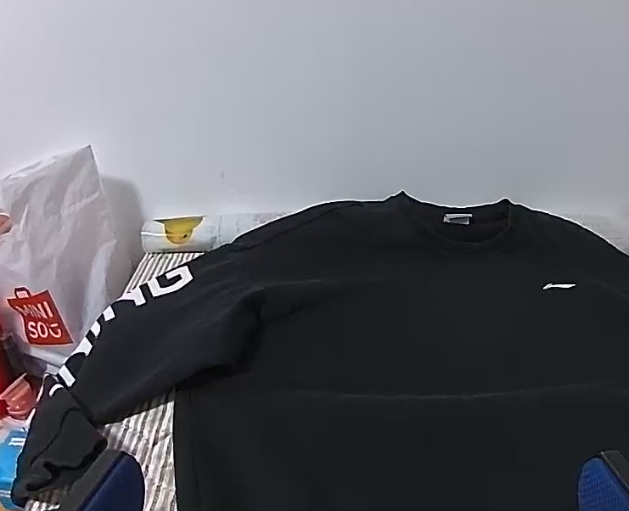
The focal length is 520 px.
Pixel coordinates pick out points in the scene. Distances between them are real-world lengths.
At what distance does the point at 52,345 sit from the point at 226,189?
0.343 m

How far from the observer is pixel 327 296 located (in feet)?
1.915

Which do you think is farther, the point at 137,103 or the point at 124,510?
the point at 137,103

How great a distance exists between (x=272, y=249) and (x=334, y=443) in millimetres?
322

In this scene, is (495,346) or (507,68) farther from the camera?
(507,68)

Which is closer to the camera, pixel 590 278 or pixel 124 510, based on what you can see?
pixel 124 510

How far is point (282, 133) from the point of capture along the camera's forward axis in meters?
0.709

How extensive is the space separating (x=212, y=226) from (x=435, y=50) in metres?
0.387

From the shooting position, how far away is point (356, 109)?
0.693 m

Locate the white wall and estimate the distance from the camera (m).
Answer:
(372,55), 0.662 m

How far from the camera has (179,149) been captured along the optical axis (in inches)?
28.31

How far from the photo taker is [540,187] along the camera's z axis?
73.3 centimetres

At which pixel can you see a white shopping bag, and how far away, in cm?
[49, 259], 63.9 cm

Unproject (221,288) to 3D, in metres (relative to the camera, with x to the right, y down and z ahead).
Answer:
(-0.107, 0.037, 0.597)

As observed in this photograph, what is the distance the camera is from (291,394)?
0.443m

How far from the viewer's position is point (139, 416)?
0.443 m

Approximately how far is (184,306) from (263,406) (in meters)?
0.199

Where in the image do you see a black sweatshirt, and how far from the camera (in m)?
(440, 386), 0.448 m

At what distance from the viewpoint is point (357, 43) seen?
2.150 ft

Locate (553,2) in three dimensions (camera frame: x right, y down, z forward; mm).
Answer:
(321, -365, 615)
